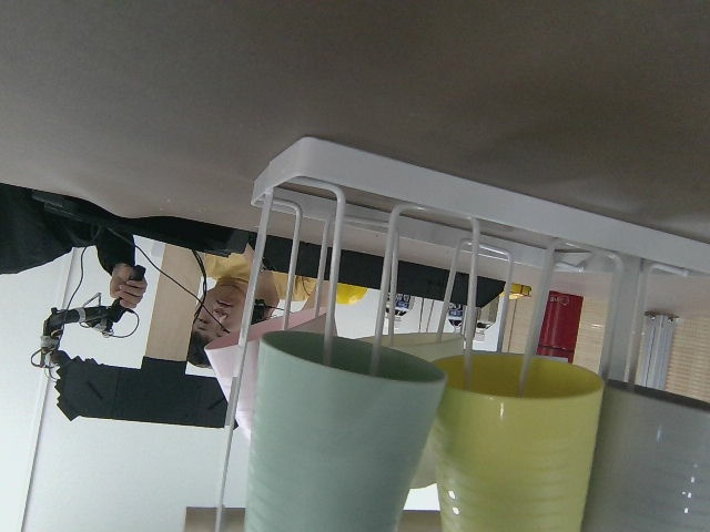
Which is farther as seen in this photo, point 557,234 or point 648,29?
point 557,234

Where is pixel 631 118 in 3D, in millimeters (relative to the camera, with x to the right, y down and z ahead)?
(66, -36, 124)

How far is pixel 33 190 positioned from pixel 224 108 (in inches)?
22.29

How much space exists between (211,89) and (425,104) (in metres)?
0.066

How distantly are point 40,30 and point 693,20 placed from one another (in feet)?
0.484

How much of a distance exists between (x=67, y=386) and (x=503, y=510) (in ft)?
3.918

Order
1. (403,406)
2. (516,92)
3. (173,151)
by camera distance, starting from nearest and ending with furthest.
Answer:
(516,92), (403,406), (173,151)

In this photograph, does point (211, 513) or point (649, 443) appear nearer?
point (649, 443)

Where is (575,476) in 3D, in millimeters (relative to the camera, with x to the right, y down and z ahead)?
(87, 82, 204)

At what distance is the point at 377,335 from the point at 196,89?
12.1cm

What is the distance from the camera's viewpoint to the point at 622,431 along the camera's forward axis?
216mm

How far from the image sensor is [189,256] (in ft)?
4.023

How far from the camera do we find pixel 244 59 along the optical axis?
13.0 centimetres

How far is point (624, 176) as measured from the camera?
0.560 ft

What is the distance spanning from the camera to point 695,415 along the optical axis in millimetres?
207

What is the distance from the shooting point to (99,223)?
65.3 cm

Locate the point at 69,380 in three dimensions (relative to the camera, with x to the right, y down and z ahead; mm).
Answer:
(-642, 251, 1155)

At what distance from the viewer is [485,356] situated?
0.262m

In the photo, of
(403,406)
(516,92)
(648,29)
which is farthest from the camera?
(403,406)

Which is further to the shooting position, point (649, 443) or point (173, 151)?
point (173, 151)

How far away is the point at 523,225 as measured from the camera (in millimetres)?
217

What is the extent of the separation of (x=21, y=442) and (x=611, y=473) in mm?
2737

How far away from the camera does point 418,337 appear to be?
342 mm
